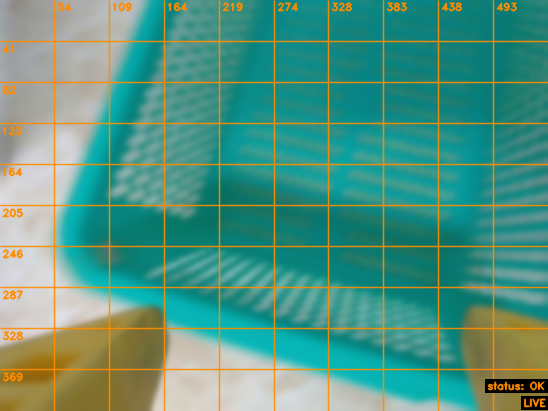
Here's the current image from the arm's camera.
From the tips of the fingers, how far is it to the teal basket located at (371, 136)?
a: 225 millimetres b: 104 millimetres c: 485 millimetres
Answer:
a
